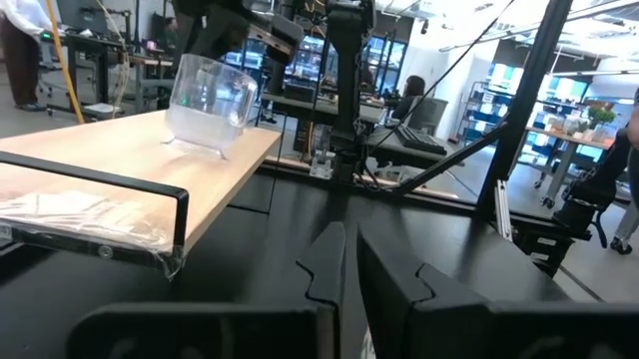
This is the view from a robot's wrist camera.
Q1. What distance separates the spot at <158, 143> from the camera? In m, please. No need to be exact. Leave out the unit.
A1. 0.4

Q2. Need depth of the spot at <611, 75> from the camera. In m, please. No need to be exact. Leave out the unit.
A2. 4.4

Q3. How far is the spot at <345, 173> from where the picture was taken? In m, please. No need to be exact. Leave out the unit.
A3. 0.8

